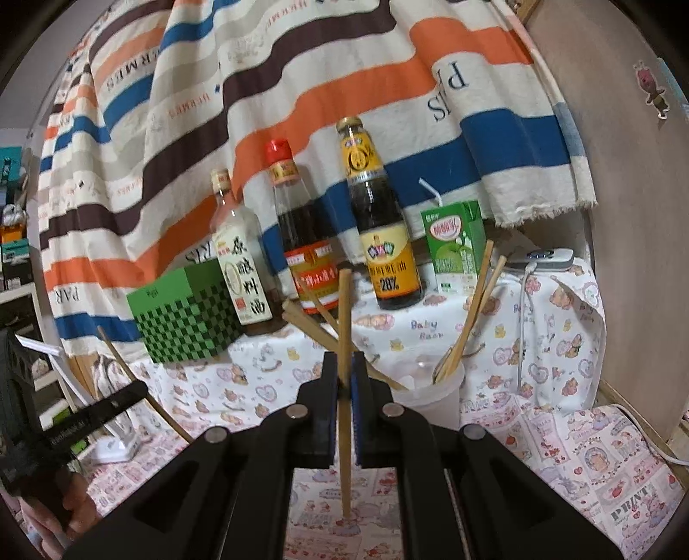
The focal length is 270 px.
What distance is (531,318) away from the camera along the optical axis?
0.263m

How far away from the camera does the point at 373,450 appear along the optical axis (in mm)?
67

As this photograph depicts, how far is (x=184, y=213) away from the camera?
394 mm

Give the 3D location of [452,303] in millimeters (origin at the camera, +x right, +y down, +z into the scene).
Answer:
(127, 15, 287)

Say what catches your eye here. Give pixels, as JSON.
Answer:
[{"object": "wooden panel", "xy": [624, 215]}]

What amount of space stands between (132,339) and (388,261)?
0.557 meters

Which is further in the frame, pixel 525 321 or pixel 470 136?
pixel 525 321

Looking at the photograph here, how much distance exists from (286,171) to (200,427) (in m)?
0.463

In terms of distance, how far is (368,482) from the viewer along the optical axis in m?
0.228

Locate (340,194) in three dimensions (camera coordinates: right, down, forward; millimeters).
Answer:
(-3, -126, 328)

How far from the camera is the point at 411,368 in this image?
30.8 cm

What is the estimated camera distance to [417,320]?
0.294 meters

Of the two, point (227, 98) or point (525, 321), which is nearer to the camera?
point (525, 321)

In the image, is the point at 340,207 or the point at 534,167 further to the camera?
the point at 340,207

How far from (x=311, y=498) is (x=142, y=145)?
0.666 m

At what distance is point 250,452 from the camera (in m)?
0.060

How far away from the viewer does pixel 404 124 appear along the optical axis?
29.2 centimetres

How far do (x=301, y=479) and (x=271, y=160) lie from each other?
40.8 centimetres
